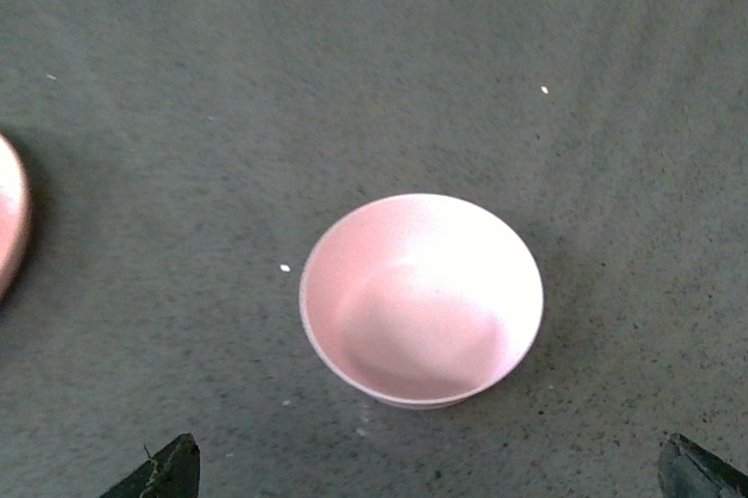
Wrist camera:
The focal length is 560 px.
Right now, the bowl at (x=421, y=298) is 23.3 centimeters from the gripper tips.
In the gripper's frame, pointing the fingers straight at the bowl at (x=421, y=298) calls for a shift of 1.4 centimeters to the right and 8.2 centimeters down.
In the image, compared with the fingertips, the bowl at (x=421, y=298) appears higher.
